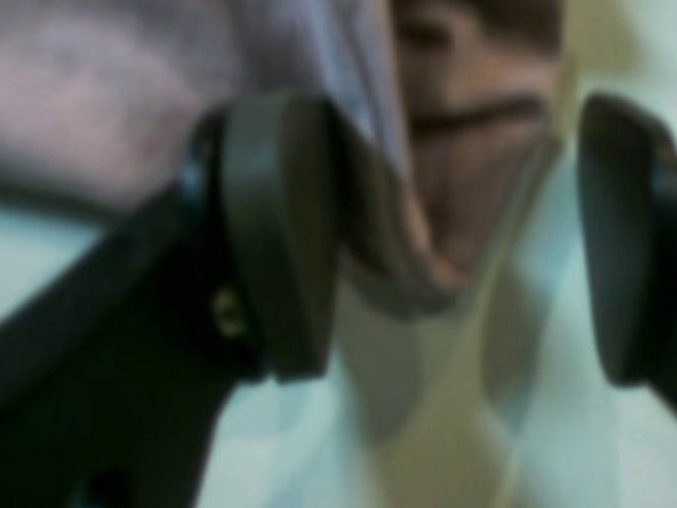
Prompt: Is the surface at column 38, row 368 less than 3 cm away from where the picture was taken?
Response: no

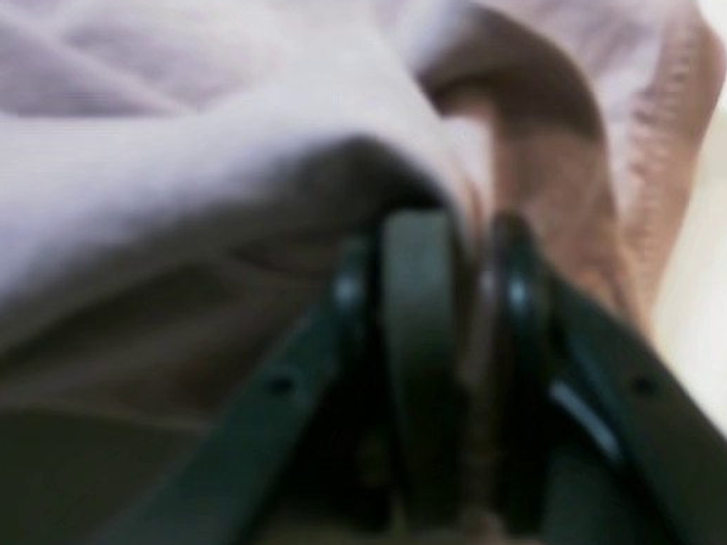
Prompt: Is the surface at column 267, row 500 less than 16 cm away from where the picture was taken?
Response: yes

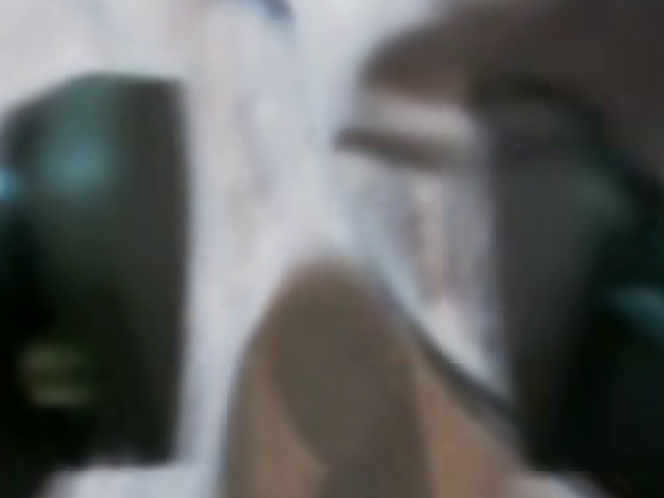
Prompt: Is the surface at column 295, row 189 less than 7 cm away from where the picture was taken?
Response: no

